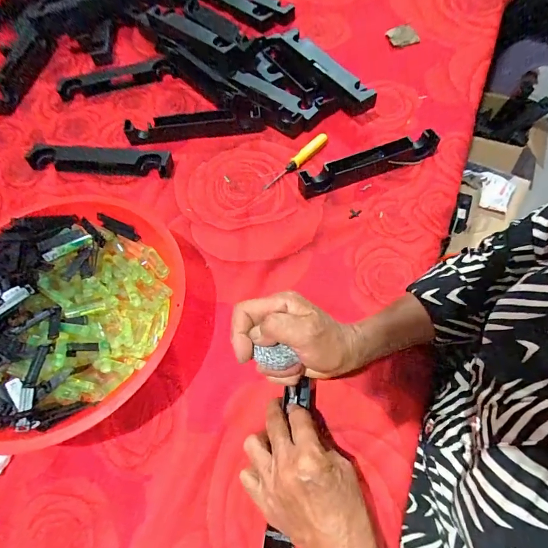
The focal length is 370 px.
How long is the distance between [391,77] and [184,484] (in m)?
0.64

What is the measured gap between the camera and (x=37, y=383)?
329 mm

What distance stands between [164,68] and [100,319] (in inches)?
19.02

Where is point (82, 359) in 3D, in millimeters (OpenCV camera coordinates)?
(-187, 84, 359)

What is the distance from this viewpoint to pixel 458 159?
1.702ft

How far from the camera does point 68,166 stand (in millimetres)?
508

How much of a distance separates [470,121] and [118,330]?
1.874 ft

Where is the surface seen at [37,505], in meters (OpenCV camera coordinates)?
(-0.211, 0.207, 0.328)

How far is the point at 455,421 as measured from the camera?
0.29 meters

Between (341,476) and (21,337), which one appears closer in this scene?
(341,476)

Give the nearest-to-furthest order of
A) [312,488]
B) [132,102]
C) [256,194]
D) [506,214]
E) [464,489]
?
[464,489] → [312,488] → [256,194] → [132,102] → [506,214]

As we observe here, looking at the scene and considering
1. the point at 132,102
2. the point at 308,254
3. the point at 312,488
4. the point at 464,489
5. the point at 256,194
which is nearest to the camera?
the point at 464,489

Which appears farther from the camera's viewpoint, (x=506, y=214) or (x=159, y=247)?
(x=506, y=214)

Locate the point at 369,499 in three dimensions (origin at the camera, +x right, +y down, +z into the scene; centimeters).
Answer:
(8.3, 19.6, 31.9)

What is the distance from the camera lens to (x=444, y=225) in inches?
18.42

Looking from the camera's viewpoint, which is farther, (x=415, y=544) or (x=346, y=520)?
(x=415, y=544)

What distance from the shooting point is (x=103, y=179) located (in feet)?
1.65

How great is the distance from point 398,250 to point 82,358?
14.31 inches

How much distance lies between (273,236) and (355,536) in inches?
11.68

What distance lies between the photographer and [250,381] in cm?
35.9

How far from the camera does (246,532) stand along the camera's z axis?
310mm

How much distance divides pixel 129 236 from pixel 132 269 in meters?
0.04

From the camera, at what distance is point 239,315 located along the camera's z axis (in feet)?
0.98
